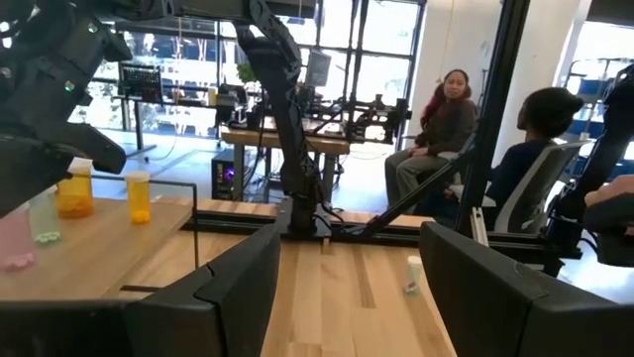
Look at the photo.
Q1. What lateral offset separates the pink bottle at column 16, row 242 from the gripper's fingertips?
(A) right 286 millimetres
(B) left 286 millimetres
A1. B

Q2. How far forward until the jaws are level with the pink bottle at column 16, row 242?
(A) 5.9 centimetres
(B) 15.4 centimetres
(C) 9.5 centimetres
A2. B

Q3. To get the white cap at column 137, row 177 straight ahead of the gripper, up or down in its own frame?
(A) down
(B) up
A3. A

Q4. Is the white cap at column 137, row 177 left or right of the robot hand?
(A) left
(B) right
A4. A

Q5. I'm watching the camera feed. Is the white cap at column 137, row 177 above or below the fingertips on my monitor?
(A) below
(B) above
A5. B

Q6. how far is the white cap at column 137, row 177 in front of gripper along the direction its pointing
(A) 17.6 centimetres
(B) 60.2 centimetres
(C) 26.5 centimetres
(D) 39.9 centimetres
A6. C

